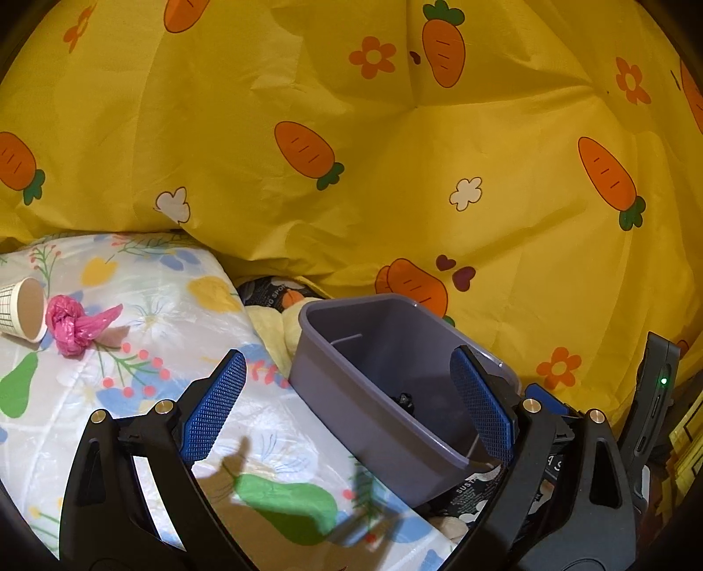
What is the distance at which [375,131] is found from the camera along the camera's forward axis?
1.539 feet

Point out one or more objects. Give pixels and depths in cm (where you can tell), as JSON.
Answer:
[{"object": "pink bag", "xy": [77, 326]}, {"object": "tipped paper cup", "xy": [23, 315]}, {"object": "grey bin", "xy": [352, 409], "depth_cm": 20.6}, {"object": "flowered cloth", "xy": [146, 304], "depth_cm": 24.6}]

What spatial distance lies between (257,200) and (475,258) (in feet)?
1.31

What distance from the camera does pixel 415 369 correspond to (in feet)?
1.30

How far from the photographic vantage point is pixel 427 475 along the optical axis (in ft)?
0.53

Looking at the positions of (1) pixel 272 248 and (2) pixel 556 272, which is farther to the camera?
(1) pixel 272 248

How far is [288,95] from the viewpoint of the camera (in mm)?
364

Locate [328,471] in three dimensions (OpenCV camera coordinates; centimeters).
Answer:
(-1.6, 16.5, 18.6)

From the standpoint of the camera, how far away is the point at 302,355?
24.6cm

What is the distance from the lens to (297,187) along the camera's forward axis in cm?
47.7

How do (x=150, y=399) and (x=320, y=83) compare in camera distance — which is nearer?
(x=150, y=399)

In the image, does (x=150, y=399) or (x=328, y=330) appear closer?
(x=150, y=399)

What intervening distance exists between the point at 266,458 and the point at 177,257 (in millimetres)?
299

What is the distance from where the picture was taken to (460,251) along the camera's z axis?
431mm

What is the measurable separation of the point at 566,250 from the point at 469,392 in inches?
15.33

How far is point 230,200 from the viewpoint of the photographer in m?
0.40

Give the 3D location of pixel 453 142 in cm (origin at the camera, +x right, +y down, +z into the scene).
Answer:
(19.6, -25.5, 42.5)

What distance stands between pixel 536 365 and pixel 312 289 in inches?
18.77
